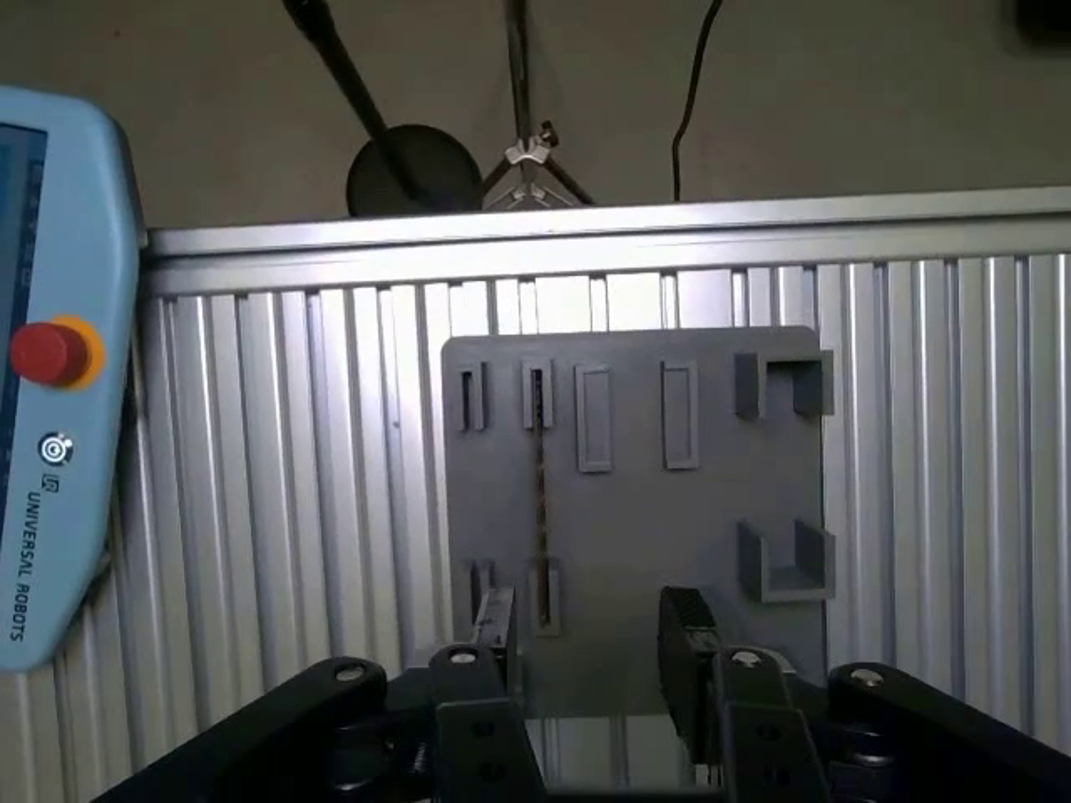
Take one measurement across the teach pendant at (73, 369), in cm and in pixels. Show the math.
Real span ≈ 26.1 cm
Edges: (73, 99), (73, 616)
Span in pixels = 616 − 99 = 517 px
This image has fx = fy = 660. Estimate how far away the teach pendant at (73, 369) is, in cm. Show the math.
Depth = focal length × real span / span in pixels = 660 × 26.1 / 517 = 33.3 cm
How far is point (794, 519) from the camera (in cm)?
36.6
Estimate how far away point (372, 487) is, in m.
0.370
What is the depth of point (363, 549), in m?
0.374
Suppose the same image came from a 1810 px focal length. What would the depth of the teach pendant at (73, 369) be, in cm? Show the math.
Depth = focal length × real span / span in pixels = 1810 × 26.1 / 517 = 91.4 cm
